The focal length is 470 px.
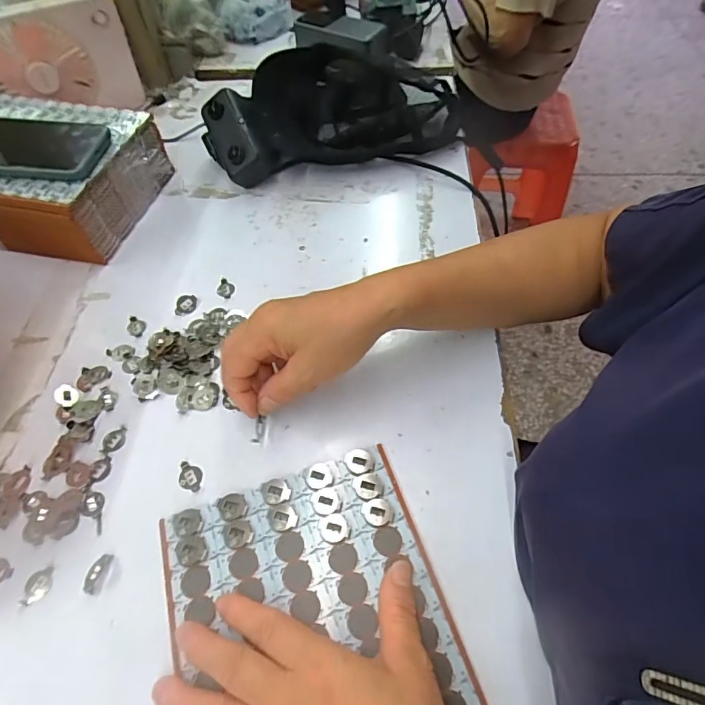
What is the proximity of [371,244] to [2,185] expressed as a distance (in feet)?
1.102

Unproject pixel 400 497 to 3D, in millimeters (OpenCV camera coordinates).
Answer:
(33, 98, 322)

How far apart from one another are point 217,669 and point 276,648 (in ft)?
0.109

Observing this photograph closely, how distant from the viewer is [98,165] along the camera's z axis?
0.426m

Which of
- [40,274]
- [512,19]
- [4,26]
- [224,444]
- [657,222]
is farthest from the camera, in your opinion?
[512,19]

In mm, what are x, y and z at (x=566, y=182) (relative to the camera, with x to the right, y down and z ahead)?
(546, -435, 1181)

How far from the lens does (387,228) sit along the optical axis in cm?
47.2

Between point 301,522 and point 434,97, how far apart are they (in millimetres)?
492

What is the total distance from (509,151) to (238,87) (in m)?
0.658

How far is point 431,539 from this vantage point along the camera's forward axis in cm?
30.9

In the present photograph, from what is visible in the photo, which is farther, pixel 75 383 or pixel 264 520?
pixel 75 383

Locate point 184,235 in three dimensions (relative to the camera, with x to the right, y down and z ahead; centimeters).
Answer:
(-17.2, -12.0, 47.5)

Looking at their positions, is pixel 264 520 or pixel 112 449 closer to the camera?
pixel 264 520

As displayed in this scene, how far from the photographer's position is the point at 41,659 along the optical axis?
0.283 m

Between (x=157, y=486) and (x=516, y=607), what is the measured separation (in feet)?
0.814

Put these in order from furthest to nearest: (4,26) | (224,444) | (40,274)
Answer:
(4,26)
(40,274)
(224,444)

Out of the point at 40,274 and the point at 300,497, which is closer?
the point at 300,497

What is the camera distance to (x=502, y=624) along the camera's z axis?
284 mm

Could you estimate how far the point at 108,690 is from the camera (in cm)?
27.4

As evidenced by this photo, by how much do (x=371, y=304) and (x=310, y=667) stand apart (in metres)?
0.203

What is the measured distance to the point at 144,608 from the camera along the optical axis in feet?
0.971

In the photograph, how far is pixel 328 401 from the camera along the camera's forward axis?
364 mm

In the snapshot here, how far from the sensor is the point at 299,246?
463 mm
